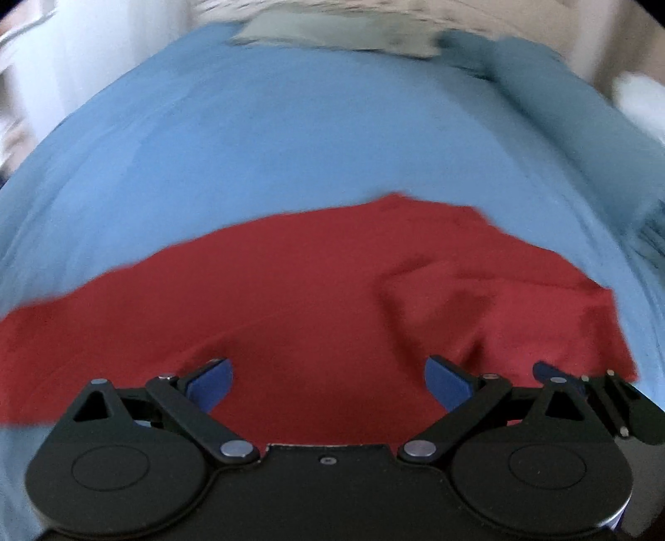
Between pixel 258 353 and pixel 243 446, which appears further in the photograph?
pixel 258 353

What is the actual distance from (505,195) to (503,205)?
0.031 metres

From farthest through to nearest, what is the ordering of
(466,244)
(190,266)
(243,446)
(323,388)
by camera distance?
(466,244)
(190,266)
(323,388)
(243,446)

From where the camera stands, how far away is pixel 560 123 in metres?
0.503

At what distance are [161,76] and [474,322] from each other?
803mm

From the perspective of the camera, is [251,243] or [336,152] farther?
[336,152]

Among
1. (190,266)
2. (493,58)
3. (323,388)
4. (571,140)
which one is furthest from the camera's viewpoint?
(493,58)

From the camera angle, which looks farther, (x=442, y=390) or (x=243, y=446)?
(x=442, y=390)

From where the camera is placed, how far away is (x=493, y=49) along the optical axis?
70.9 cm

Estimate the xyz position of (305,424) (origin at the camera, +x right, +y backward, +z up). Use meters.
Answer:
(-0.016, -0.195, -0.091)

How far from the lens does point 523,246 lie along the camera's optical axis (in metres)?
0.319

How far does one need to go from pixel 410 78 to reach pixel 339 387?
0.760 meters

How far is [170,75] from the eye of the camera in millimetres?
528

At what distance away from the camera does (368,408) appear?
20.4 centimetres

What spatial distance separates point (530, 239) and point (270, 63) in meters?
0.684

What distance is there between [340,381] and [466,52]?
1.246 m

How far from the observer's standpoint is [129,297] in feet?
0.765

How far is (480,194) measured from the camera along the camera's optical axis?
1.220 feet

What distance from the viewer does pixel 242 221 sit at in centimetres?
29.6

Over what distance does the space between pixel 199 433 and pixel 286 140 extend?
0.404 meters

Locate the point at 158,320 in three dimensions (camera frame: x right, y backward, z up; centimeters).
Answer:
(-14.2, -22.6, -2.6)

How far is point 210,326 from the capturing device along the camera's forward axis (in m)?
0.228

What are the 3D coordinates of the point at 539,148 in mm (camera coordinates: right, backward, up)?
(463, -512, 310)
